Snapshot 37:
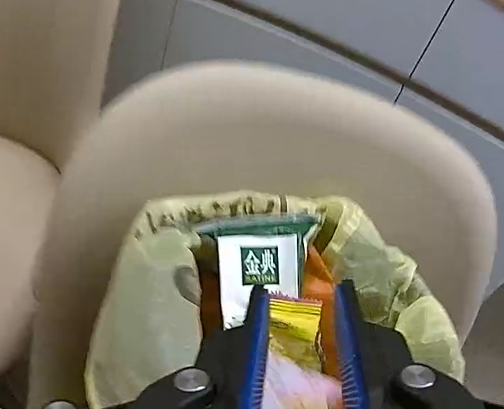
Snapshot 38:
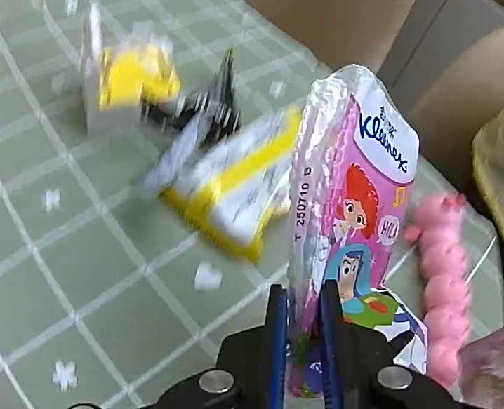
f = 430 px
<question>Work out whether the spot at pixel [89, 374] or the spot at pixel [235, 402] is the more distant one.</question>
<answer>the spot at pixel [89, 374]</answer>
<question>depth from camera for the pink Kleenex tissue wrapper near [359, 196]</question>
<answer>13.8 cm</answer>
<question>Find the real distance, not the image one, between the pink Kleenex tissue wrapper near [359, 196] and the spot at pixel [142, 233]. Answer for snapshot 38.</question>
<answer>15.2 cm</answer>
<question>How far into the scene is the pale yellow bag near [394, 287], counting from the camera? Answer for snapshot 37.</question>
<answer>29.1 cm</answer>
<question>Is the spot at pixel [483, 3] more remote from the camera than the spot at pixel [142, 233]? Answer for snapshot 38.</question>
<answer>yes</answer>
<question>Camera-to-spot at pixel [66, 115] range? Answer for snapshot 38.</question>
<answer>28.2 cm</answer>
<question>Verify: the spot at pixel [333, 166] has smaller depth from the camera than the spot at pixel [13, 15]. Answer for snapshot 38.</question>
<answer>yes</answer>
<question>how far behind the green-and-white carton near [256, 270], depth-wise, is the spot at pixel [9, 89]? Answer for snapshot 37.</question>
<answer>39.7 cm</answer>
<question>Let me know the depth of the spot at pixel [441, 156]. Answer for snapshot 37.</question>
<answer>31.7 cm</answer>
